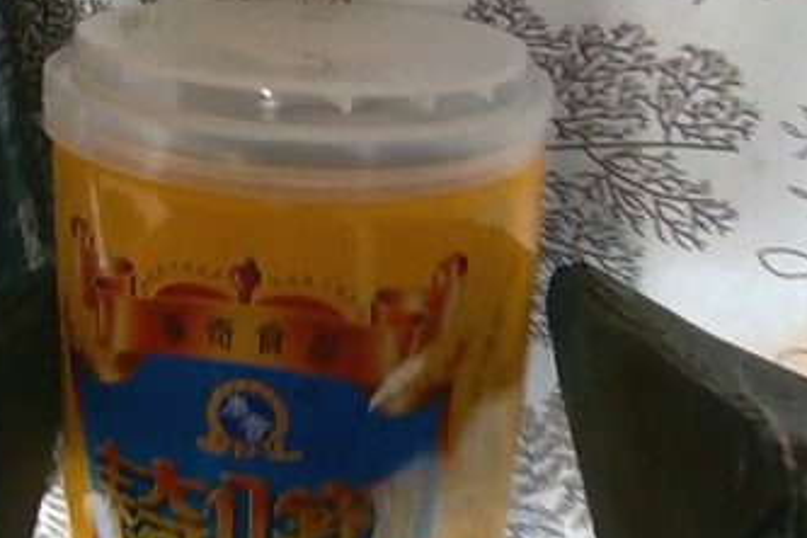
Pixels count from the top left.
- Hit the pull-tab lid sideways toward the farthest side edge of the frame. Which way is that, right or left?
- right
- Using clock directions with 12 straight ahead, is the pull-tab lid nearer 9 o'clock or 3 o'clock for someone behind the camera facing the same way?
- 9 o'clock
